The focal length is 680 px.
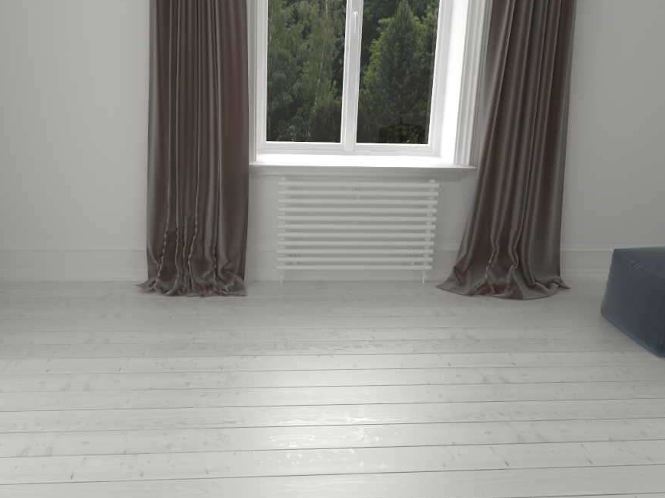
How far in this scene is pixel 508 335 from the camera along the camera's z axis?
10.7 feet

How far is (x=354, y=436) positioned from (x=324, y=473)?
9.7 inches

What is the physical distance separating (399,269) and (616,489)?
1902mm

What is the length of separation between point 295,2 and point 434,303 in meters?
1.85

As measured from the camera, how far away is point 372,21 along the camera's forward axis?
390cm

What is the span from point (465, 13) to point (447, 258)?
1.36 m

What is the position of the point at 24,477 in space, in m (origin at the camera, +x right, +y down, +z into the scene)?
(-0.94, 0.70, 2.04)

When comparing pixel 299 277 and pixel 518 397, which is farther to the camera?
pixel 299 277

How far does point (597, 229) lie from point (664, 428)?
1779mm

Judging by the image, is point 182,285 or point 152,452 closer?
point 152,452

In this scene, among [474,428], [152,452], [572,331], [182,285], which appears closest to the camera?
[152,452]

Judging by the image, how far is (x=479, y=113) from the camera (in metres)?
3.77

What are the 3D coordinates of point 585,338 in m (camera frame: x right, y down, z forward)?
(1.20, 0.43, 3.26)

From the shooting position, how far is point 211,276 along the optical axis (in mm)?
3645

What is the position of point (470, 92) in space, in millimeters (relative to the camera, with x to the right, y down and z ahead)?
(754, -855, 3734)

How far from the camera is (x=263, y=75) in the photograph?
12.7ft

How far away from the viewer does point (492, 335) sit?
325 cm

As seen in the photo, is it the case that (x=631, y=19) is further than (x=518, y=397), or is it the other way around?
(x=631, y=19)

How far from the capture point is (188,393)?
8.47 ft

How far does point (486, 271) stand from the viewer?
3.79m

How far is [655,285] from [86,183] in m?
2.86

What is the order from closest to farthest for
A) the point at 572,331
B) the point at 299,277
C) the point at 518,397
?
the point at 518,397 < the point at 572,331 < the point at 299,277

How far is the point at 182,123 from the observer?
11.3 ft
